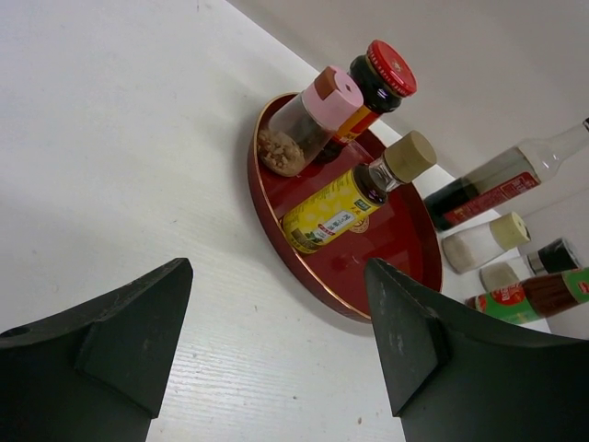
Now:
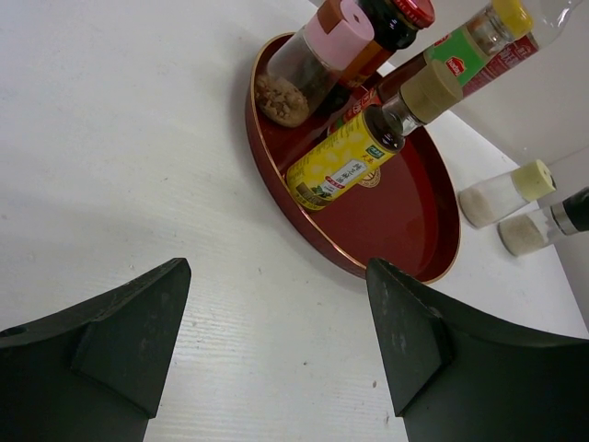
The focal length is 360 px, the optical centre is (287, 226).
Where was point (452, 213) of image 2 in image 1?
[435, 259]
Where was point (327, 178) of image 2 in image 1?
[319, 225]
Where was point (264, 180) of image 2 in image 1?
[262, 224]
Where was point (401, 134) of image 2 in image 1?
[385, 191]
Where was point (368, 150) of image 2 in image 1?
[356, 203]
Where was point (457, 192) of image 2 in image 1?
[441, 240]
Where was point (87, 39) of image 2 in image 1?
[113, 96]
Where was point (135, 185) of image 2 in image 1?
[148, 226]
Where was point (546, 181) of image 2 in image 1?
[520, 232]
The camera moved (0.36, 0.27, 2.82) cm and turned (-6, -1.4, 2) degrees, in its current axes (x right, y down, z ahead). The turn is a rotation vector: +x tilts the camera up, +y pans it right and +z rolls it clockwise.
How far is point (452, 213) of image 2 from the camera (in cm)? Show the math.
In image 1: (435, 259)
Lens distortion: small
Corrected for the turn = (435, 259) rotated by (6, 1.4, -2) degrees = (445, 216)
Shift in x = 445 - 452 = -7 px, too small to triangulate
Depth: about 44.3 cm
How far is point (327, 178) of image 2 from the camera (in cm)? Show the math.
In image 1: (319, 225)
Lens distortion: small
Corrected for the turn = (319, 225) rotated by (6, 1.4, -2) degrees = (327, 186)
Shift in y = 186 - 178 = 8 px, too small to triangulate
Depth: about 26.4 cm
